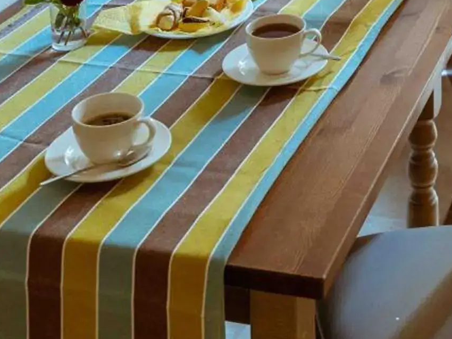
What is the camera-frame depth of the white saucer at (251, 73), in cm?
196.2
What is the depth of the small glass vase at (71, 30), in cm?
211.9
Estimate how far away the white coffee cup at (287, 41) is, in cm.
193.6
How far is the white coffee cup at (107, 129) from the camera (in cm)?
170.9
